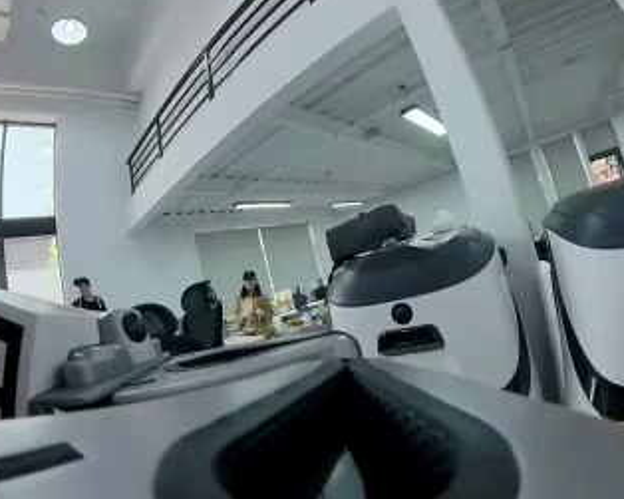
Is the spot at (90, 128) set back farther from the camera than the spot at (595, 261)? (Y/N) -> Y
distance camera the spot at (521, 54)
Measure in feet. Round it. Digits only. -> 7
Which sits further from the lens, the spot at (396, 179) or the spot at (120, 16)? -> spot at (396, 179)
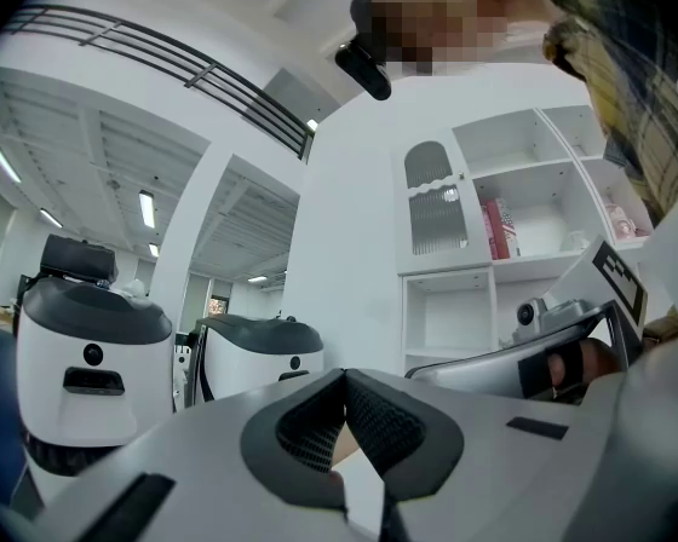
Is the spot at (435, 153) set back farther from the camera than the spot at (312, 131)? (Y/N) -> N
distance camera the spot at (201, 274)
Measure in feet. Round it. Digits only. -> 17
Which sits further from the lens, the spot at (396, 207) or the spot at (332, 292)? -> spot at (332, 292)
